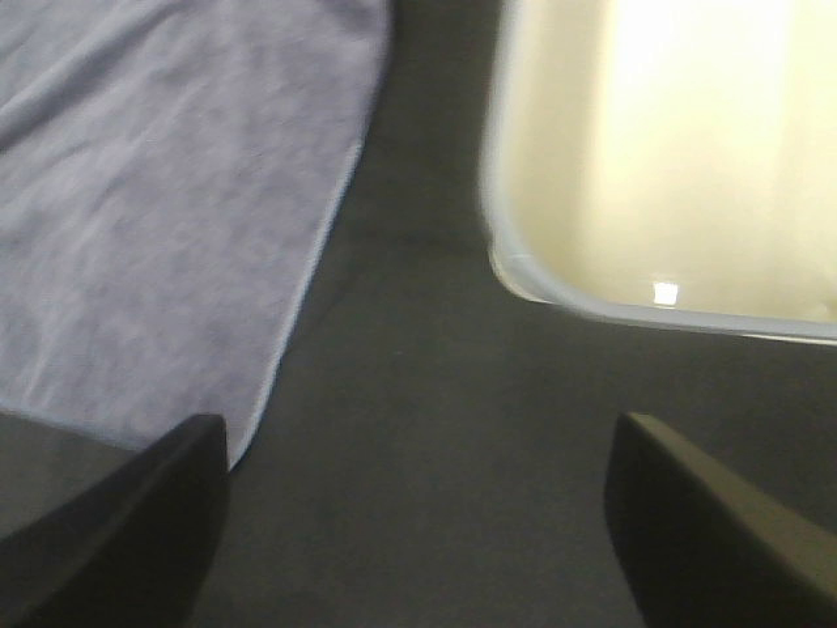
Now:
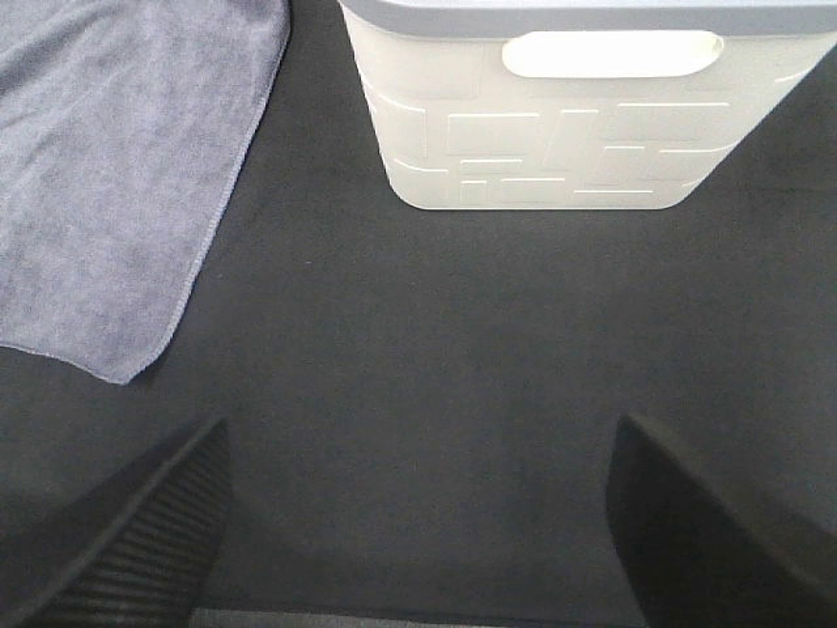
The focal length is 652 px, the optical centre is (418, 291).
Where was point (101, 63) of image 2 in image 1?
[171, 78]
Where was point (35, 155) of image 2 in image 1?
[103, 201]
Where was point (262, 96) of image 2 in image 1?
[356, 138]
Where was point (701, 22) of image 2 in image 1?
out of view
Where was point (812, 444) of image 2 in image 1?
out of view
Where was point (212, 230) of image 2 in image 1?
[297, 306]
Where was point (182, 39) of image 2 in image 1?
[264, 49]
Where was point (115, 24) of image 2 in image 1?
[186, 24]
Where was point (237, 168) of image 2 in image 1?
[325, 230]
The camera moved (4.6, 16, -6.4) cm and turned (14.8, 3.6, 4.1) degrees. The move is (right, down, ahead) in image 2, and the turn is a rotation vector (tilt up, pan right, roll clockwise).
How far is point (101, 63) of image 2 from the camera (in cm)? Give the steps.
Same point in image 1: (171, 78)
Lens distortion: small
With the camera's turn undone = (171, 78) rotated by (-14.8, -3.6, -4.1) degrees = (127, 269)
Parallax in y = 269 − 63 = 206 px
Pixels from centre = 269 − 291 = -22 px
Depth = (focal length × move down − pixels from centre × move ahead) / parallax = (652 × 16 − (-22) × (-6.4)) / 206 = (10432 − 140.8) / 206 = 10291.2 / 206 = 50.0 cm
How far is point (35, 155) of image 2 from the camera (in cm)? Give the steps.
Same point in image 1: (103, 201)
Lens distortion: small
With the camera's turn undone = (103, 201) rotated by (-14.8, -3.6, -4.1) degrees = (50, 395)
Parallax in y = 395 − 155 = 240 px
Pixels from centre = 395 − 291 = 104 px
Depth = (focal length × move down − pixels from centre × move ahead) / parallax = (652 × 16 − 104 × (-6.4)) / 240 = (10432 − (-665.6)) / 240 = 11097.6 / 240 = 46.2 cm
